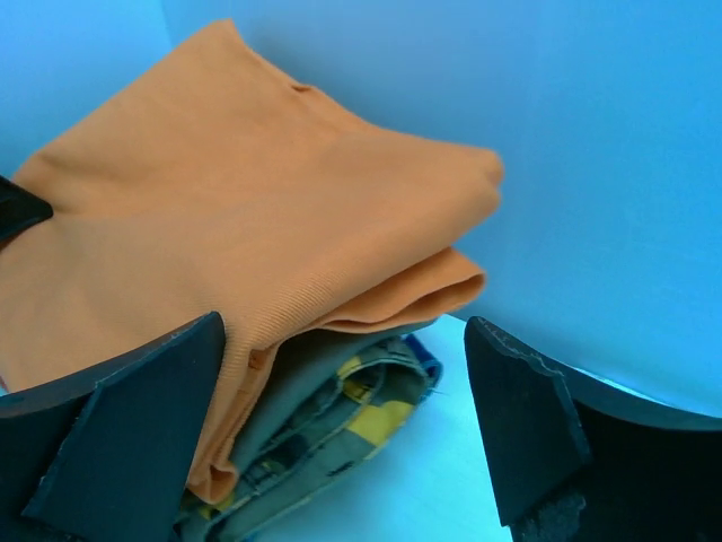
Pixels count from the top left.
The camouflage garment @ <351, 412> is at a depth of 8.3 in.
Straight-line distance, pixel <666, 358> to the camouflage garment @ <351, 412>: 9.2 in.
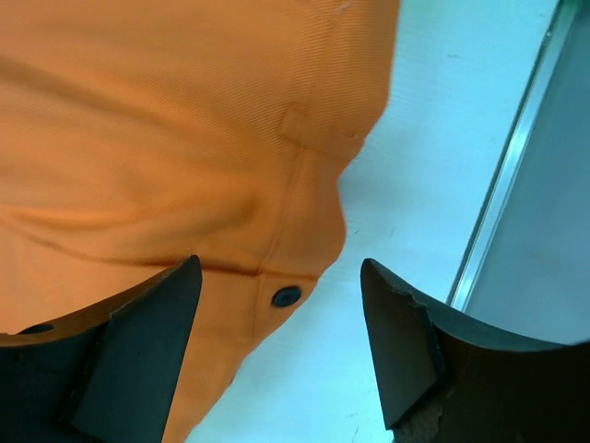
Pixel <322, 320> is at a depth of 10.5 in.
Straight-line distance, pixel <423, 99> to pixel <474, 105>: 1.3 in.
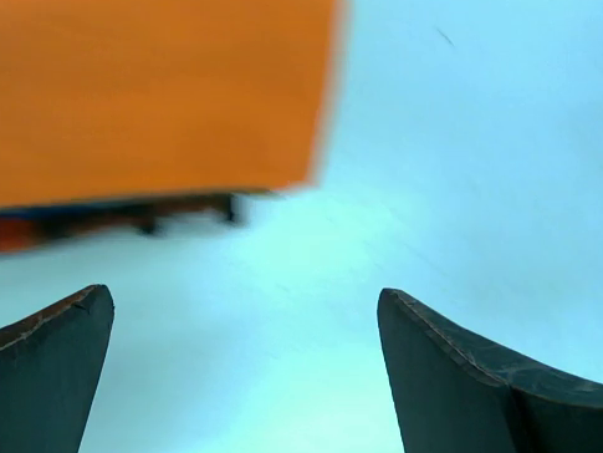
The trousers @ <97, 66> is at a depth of 8.8 in.
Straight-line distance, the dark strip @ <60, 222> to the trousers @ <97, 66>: 5.0 in.
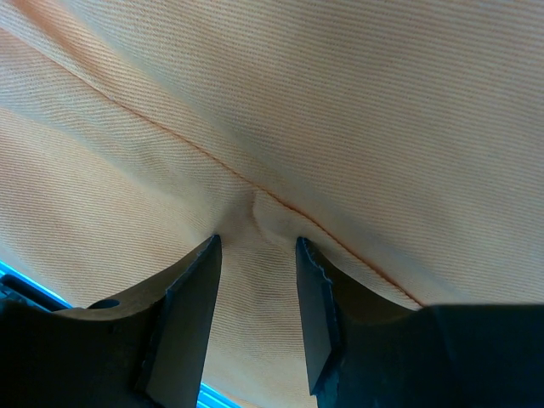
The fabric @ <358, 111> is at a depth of 4.1 in.
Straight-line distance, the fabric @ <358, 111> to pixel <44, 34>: 4.4 in.
